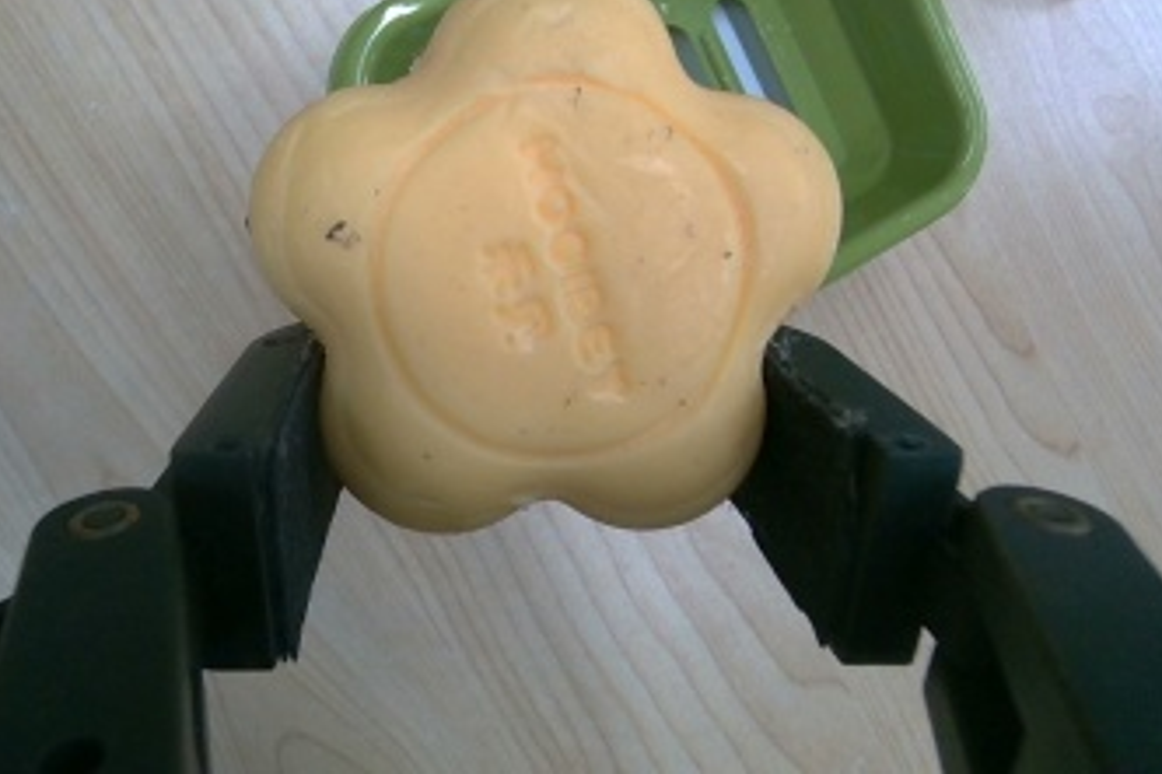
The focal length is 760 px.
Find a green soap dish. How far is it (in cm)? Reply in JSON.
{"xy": [806, 19], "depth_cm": 17.4}
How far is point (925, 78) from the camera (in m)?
0.16
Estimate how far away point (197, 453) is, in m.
0.06
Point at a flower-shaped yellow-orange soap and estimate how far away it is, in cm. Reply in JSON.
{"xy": [547, 218], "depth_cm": 6.3}
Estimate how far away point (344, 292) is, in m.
0.07
